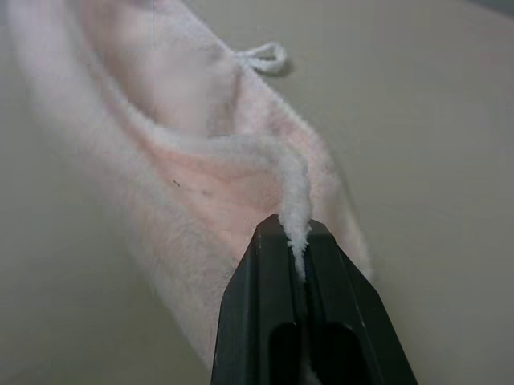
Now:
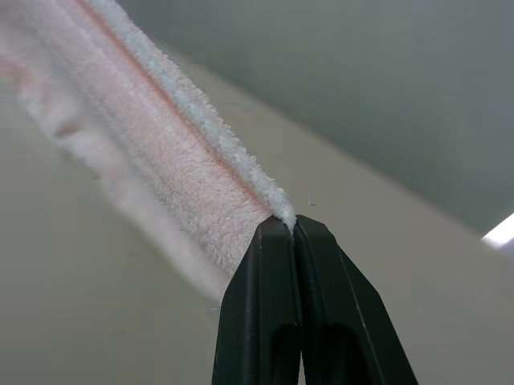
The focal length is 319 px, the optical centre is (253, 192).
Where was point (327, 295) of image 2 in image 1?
on the gripper
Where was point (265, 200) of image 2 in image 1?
moved
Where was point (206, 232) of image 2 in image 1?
moved
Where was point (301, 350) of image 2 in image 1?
on the gripper
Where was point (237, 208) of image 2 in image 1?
moved
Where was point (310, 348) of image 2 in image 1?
on the gripper
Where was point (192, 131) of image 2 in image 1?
moved
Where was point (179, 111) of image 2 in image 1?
moved
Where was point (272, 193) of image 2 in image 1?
moved
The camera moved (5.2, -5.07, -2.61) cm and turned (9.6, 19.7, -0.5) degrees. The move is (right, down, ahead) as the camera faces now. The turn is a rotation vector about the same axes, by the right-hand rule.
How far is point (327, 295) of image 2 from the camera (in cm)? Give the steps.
In image 1: it moves with the camera, so can't triangulate
Estimated depth ≈ 6.3 cm
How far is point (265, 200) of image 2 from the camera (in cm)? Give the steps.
In image 1: it moved, so can't triangulate
Estimated depth ≈ 9.2 cm
